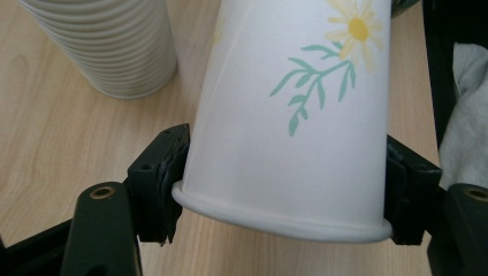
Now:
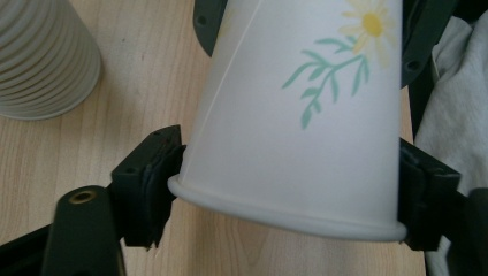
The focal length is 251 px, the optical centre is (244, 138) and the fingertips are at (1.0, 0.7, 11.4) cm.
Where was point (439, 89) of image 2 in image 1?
[460, 104]
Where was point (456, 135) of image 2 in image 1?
[478, 144]
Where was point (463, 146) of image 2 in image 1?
[485, 154]
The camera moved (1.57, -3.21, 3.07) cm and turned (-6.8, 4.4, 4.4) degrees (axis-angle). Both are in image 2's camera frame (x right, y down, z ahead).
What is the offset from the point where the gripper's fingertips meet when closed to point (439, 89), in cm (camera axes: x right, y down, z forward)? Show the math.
In image 1: (460, 104)
Lens distortion: small
Without the rotation = (460, 104) rotated by (6.8, -4.4, -4.4) degrees = (429, 61)
Shift in y = 61 − 89 = -28 px
Pixels from centre = 61 − 138 = -77 px
Depth = (focal length × move down − pixels from centre × move ahead) ÷ shift = (251 × (-3.21) − (-77) × 3.07) ÷ (-28) = (-805.71 − (-236.39)) ÷ (-28) = -569.32 ÷ (-28) = 20.3 cm
Right of the camera ≈ 16.0 cm
Down from the camera ≈ -4.0 cm
Offset = (right, down, depth) − fingertips = (16.0, -4.0, 20.3) − (1.0, 0.7, 11.4) = (15.0, -4.7, 8.9) cm
Between the fingers? no
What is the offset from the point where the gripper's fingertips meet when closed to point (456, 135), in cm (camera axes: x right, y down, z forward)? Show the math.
In image 1: (478, 144)
Lens distortion: small
Without the rotation = (478, 144) rotated by (6.8, -4.4, -4.4) degrees = (445, 98)
Shift in y = 98 − 135 = -37 px
Pixels from centre = 98 − 138 = -40 px
Depth = (focal length × move down − pixels from centre × move ahead) ÷ shift = (251 × (-3.21) − (-40) × 3.07) ÷ (-37) = (-805.71 − (-122.8)) ÷ (-37) = -682.91 ÷ (-37) = 18.5 cm
Right of the camera ≈ 15.9 cm
Down from the camera ≈ -0.2 cm
Offset = (right, down, depth) − fingertips = (15.9, -0.2, 18.5) − (1.0, 0.7, 11.4) = (14.9, -0.9, 7.1) cm
Between the fingers? no
